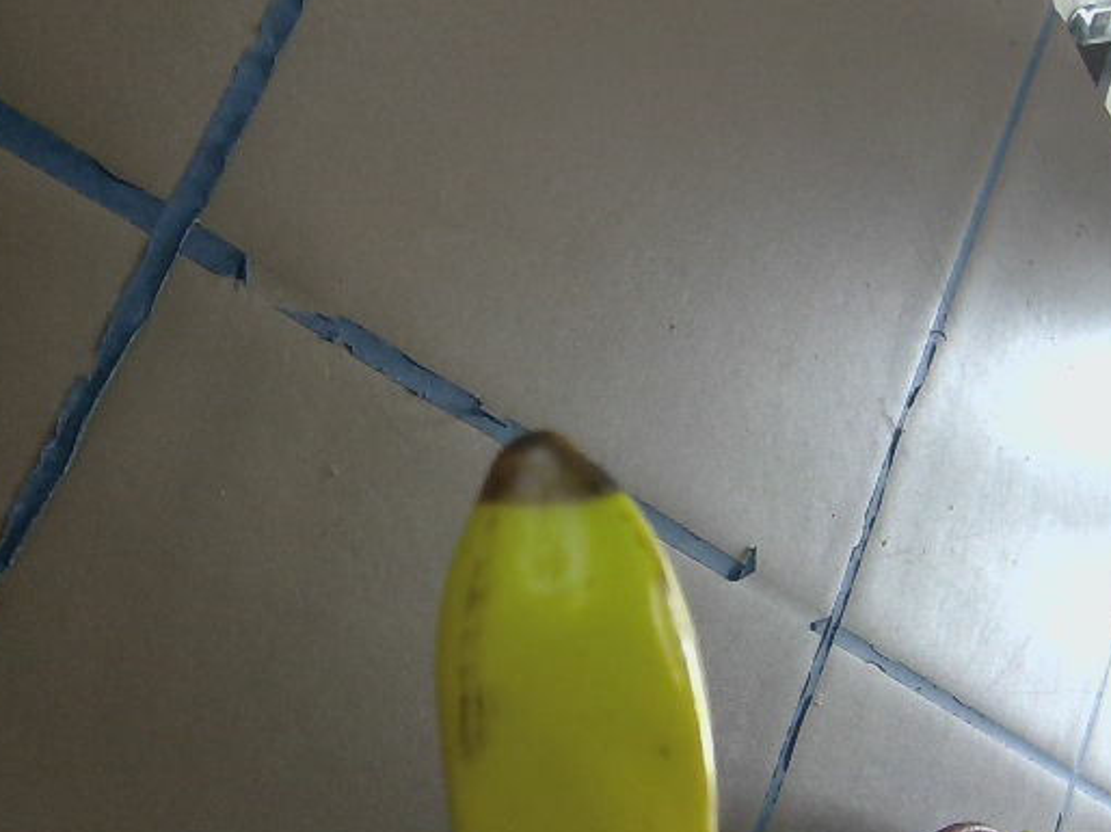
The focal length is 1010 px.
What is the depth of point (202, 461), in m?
0.295
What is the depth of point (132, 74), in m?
0.270
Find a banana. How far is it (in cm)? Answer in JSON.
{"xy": [576, 729], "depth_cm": 13.5}
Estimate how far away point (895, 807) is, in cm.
58.6
